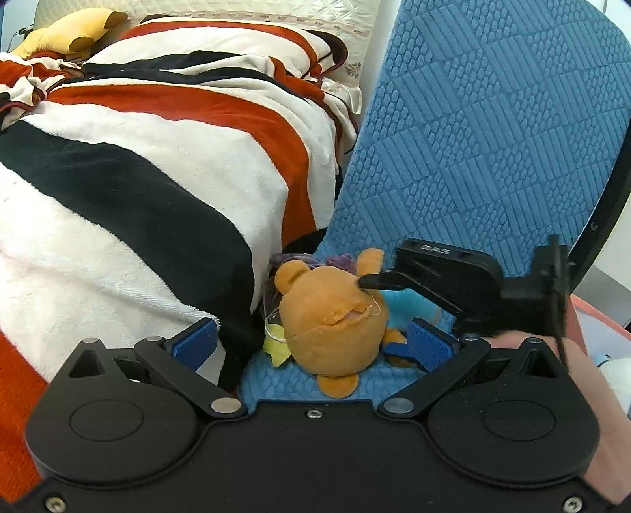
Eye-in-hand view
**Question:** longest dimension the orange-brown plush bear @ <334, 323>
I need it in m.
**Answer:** 0.145 m

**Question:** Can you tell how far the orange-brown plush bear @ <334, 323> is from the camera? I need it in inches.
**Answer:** 10.6 in

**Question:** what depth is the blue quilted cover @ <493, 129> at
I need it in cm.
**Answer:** 30.2 cm

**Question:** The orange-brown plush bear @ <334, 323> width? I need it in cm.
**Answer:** 9.4 cm

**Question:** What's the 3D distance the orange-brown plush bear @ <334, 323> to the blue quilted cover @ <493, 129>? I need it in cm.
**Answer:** 31.2 cm

